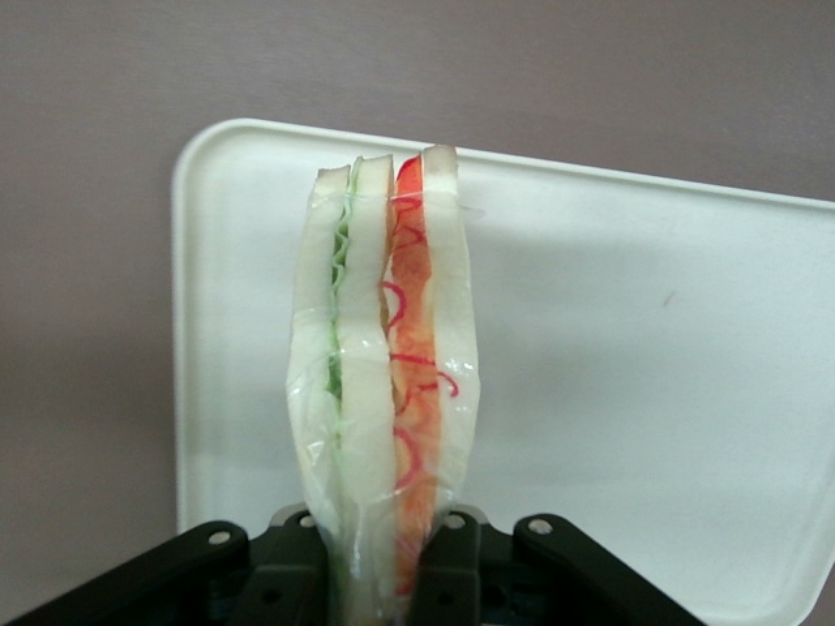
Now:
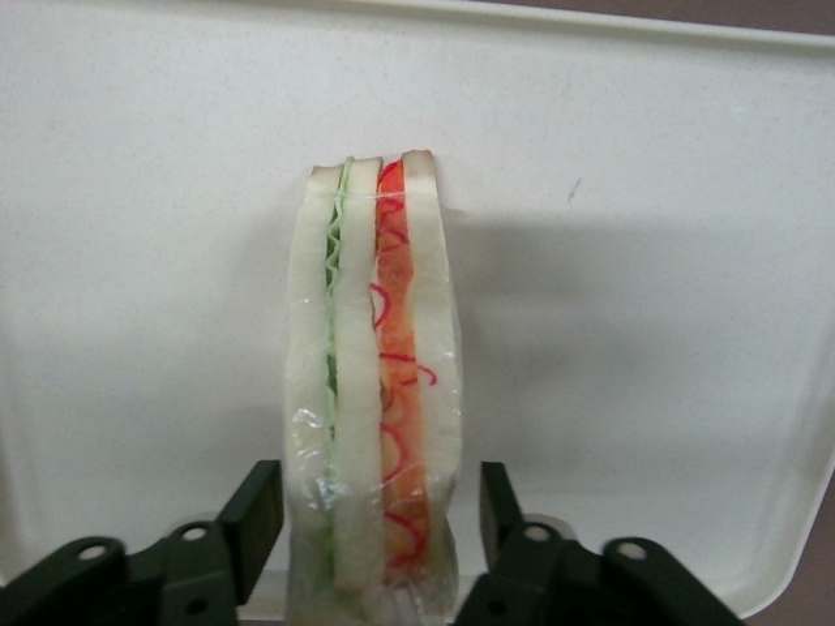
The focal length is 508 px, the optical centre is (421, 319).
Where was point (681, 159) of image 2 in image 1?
[750, 278]
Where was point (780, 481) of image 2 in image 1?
[807, 527]
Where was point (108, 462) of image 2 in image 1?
[281, 482]
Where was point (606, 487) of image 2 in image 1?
[667, 523]
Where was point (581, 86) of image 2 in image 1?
[681, 223]
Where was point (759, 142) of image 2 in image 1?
[810, 269]
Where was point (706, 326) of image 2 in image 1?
[758, 402]
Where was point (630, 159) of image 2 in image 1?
[712, 277]
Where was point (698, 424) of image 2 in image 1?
[745, 477]
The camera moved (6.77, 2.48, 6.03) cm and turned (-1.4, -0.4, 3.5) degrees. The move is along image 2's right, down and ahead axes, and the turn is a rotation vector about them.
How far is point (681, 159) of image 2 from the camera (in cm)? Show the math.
Match in image 1: (750, 278)
Lens distortion: small
Corrected for the turn = (750, 278) rotated by (1.4, 0.4, -3.5) degrees = (752, 245)
Disparity in y = 245 − 159 = 86 px
Pixels from centre = 245 − 319 = -74 px
Depth = (focal length × move down − pixels from centre × move ahead) ÷ disparity = (508 × 2.48 − (-74) × 6.03) ÷ 86 = (1259.84 − (-446.22)) ÷ 86 = 1706.06 ÷ 86 = 19.8 cm
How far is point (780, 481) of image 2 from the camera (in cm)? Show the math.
Match in image 1: (807, 527)
Lens distortion: small
Corrected for the turn = (807, 527) rotated by (1.4, 0.4, -3.5) degrees = (821, 490)
Disparity in x = 821 − 780 = 41 px
Pixels from centre = 821 − 421 = 400 px
Depth = (focal length × move right − pixels from centre × move ahead) ÷ disparity = (508 × 6.77 − 400 × 6.03) ÷ 41 = (3439.16 − 2412) ÷ 41 = 1027.16 ÷ 41 = 25.1 cm
